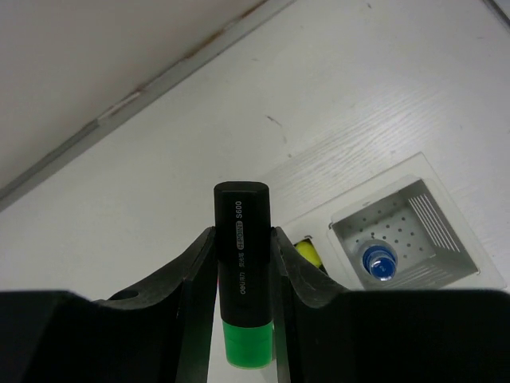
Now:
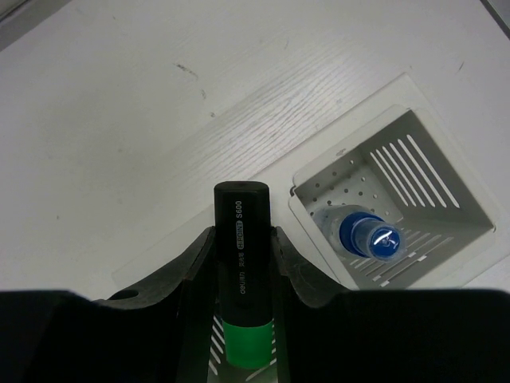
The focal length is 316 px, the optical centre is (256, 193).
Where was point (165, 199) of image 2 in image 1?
hidden
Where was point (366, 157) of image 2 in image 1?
[407, 202]
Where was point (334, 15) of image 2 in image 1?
[396, 81]
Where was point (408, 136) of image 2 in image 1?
[424, 195]
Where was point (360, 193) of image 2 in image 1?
[400, 230]
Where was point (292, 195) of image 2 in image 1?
[330, 228]
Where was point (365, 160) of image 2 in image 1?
[406, 204]
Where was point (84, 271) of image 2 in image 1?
hidden
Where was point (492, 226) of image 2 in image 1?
[477, 270]
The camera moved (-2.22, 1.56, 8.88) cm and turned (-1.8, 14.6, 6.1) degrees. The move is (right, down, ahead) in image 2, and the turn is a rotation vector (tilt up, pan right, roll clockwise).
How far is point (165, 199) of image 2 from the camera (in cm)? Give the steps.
Same point in image 1: hidden, so can't triangulate
Depth by eye ≈ 29.2 cm
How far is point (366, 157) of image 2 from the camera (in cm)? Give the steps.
Same point in image 1: (407, 202)
Lens distortion: small
Corrected for the turn = (407, 202) rotated by (1.8, -14.6, -6.1) degrees = (317, 181)
Shift in x = 317 - 366 = -49 px
Pixels from centre = 317 - 256 = 61 px
Depth = (focal length × move right - pixels from centre × move ahead) / shift = (316 × (-2.22) - 61 × 8.88) / (-49) = (-701.52 - 541.68) / (-49) = -1243.2 / (-49) = 25.4 cm
